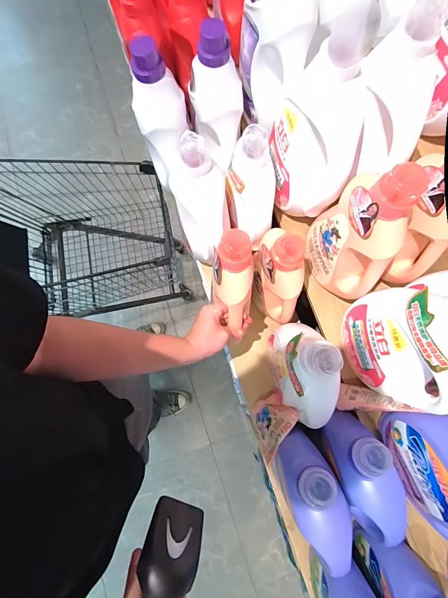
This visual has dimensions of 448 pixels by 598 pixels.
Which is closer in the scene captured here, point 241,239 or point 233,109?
point 241,239

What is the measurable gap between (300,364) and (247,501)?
1.254 metres

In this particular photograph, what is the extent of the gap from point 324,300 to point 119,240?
0.874m

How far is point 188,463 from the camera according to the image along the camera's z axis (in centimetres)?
135.7

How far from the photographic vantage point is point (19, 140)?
6.023 feet

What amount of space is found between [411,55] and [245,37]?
1.107ft

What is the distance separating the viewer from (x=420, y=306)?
0.403 meters

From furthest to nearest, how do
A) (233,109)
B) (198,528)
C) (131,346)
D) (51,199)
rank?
(51,199)
(233,109)
(131,346)
(198,528)

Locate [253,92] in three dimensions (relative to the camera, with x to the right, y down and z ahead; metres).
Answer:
(0.066, -0.464, 0.664)

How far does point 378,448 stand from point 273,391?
1.000ft

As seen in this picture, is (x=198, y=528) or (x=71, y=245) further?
(x=71, y=245)

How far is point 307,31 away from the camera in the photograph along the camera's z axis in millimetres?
518

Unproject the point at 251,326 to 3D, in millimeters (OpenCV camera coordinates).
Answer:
(73, 72, 787)

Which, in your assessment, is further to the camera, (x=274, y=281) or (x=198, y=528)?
(x=274, y=281)

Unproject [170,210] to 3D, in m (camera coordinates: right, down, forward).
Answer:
(-0.315, -0.523, 1.747)

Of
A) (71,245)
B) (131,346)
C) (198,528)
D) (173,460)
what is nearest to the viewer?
(198,528)

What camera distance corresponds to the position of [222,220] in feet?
2.114

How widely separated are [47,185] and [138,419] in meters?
0.804

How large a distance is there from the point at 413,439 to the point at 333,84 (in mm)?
564

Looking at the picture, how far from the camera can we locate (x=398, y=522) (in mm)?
478

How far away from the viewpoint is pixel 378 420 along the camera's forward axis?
0.604 meters

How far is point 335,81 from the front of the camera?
42.9 centimetres

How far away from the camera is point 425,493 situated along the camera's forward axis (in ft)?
1.562
